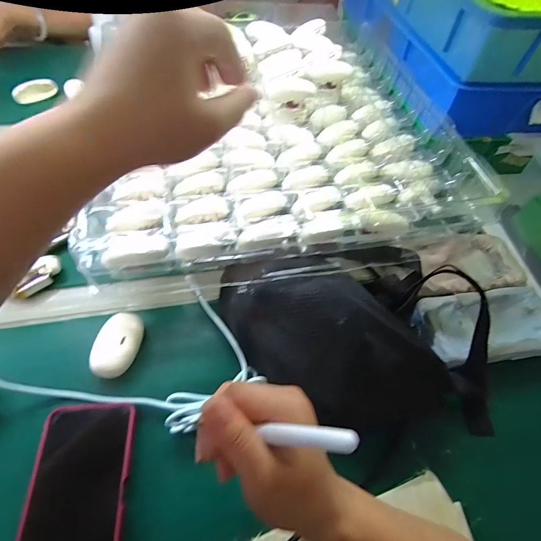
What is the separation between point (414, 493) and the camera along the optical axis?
307 millimetres

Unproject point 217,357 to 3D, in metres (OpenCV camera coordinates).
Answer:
(-0.065, 0.107, 0.402)

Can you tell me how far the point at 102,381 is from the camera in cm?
34.4

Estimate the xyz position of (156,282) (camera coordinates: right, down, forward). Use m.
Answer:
(-0.141, 0.015, 0.406)

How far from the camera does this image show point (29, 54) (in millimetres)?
671

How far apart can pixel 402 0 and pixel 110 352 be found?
0.65 m

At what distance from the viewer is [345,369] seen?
0.31 m

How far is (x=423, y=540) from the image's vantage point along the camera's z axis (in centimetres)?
23.3

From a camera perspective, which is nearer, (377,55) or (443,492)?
(443,492)

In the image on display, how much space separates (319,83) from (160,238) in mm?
348

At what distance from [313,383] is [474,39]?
44.5cm

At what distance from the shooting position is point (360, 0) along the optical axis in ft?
2.09

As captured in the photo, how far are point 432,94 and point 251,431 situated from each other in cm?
49.0

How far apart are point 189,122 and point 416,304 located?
0.33 meters

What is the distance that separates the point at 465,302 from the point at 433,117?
257 millimetres

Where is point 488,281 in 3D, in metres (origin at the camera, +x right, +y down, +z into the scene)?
(0.272, 0.014, 0.410)

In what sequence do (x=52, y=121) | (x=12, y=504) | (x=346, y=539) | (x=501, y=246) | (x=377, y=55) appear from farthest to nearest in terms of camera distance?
(x=377, y=55) → (x=501, y=246) → (x=12, y=504) → (x=346, y=539) → (x=52, y=121)

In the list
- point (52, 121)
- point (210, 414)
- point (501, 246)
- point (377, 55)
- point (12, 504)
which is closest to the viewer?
point (52, 121)

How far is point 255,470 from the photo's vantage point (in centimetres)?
18.0

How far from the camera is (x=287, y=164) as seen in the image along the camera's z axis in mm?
441

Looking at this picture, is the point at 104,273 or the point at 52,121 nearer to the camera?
the point at 52,121

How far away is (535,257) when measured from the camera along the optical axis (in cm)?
45.6

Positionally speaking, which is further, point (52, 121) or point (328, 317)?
point (328, 317)
